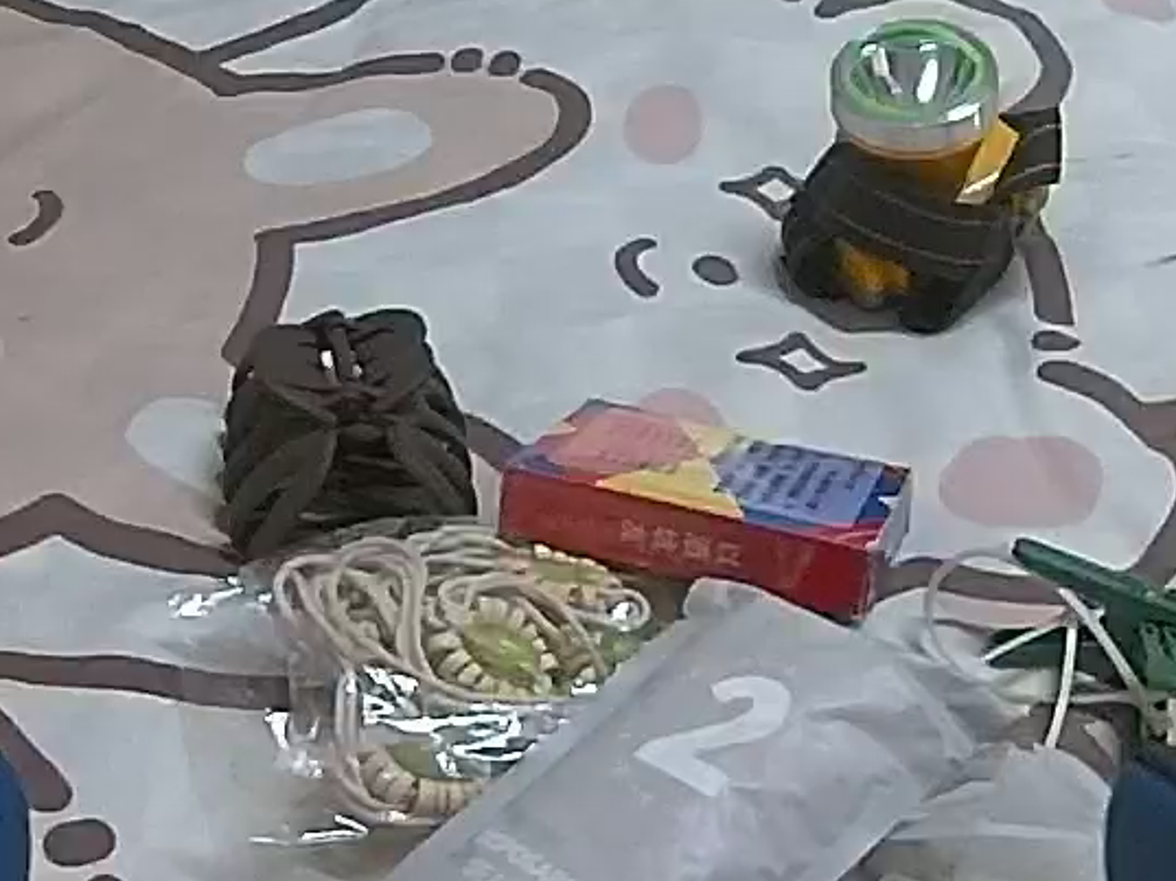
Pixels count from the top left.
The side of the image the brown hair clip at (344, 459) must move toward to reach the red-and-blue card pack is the right.
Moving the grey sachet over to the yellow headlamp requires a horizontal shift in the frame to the right.
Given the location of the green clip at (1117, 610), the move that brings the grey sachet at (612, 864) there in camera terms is 117 millimeters to the right, 33 millimeters up and 75 millimeters forward.
